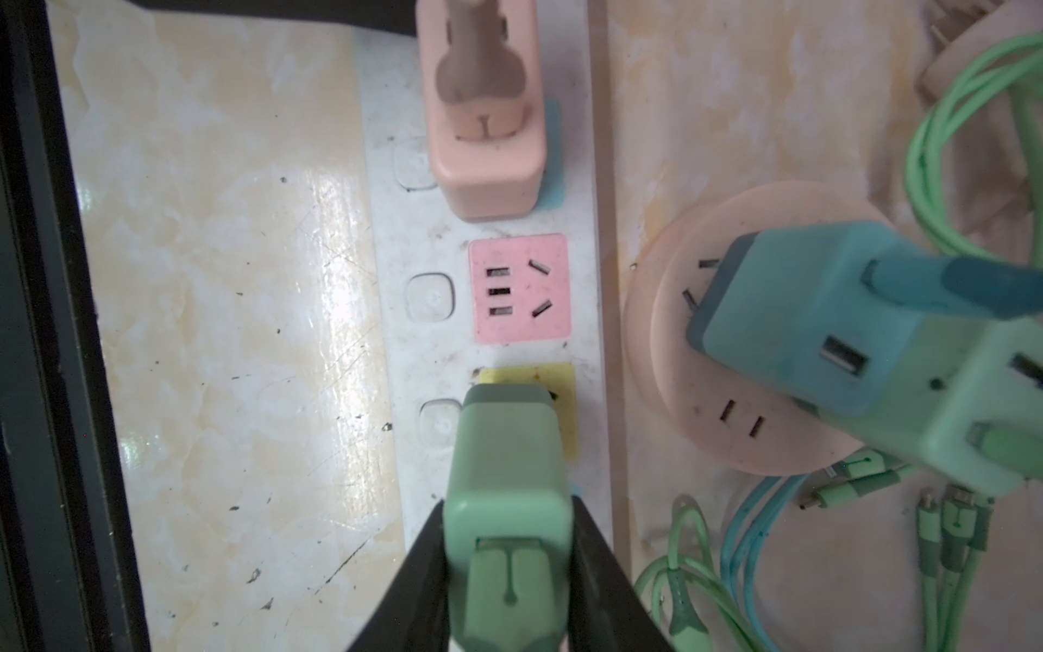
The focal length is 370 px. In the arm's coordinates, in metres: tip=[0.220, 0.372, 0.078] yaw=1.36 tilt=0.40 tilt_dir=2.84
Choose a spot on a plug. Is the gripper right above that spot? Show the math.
Plug: pixel (479, 42)
Spot straight below the gripper: (496, 420)
Gap right in the picture ≈ -0.004 m
Gap up in the picture ≈ 0.088 m
Picture right, in the arm's axes = (cos(yaw), sin(yaw)) = (cos(1.36), sin(1.36)) = (0.209, 0.978)
Picture up, in the arm's axes = (-sin(yaw), cos(yaw)) = (-0.978, 0.209)
Move = gap right × picture right + gap up × picture up = -0.004 × (0.209, 0.978) + 0.088 × (-0.978, 0.209) = (-0.087, 0.014) m
New position = tip + move = (0.220, 0.372) + (-0.087, 0.014) = (0.133, 0.386) m
Distance to move = √((-0.087)² + 0.014²) = 0.088 m
Lined up (within 0.02 m)? 0.088 ≥ 0.02, so no
